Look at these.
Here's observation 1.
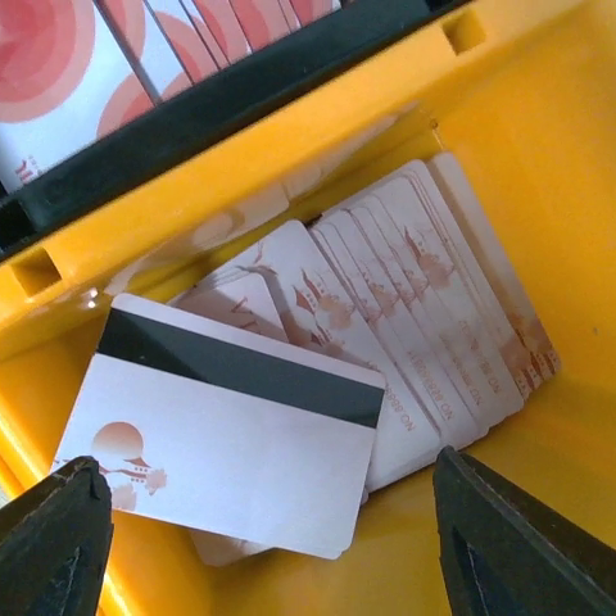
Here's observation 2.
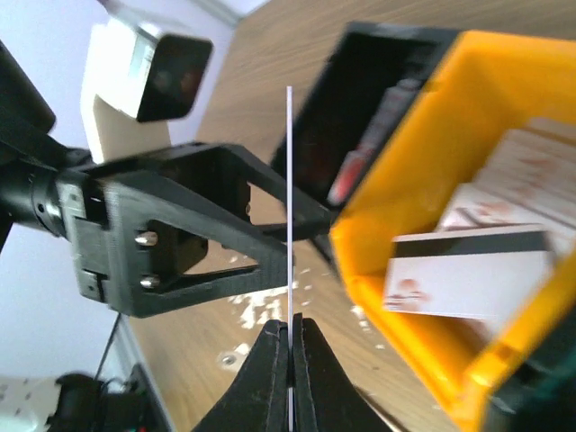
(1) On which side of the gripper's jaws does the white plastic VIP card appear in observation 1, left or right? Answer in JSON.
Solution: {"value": "right"}
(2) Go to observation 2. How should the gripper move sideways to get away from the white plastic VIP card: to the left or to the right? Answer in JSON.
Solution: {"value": "left"}
